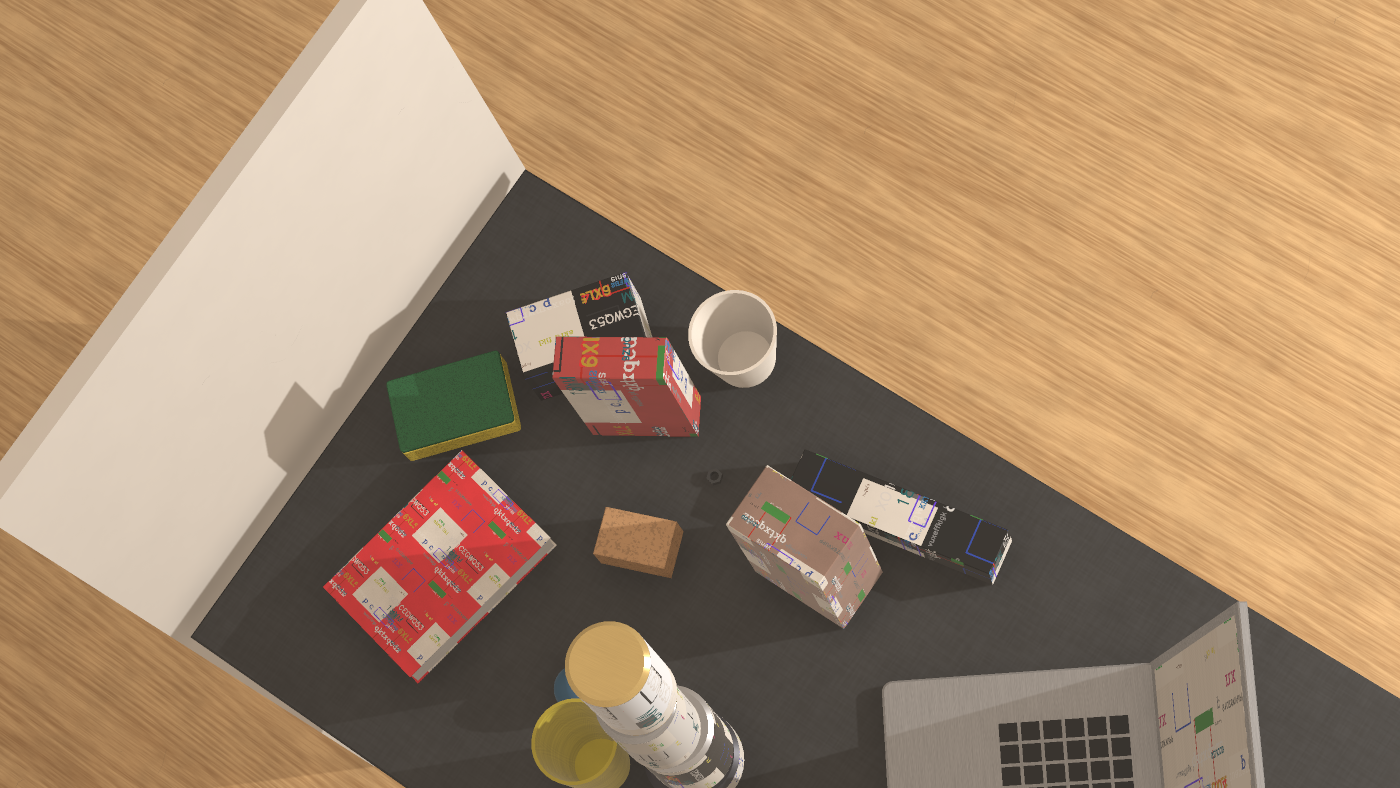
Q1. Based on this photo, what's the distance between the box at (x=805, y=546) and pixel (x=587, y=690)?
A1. about 0.31 m

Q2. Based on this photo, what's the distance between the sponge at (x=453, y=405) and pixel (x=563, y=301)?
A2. about 0.14 m

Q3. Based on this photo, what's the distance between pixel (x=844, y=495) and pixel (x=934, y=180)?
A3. about 0.94 m

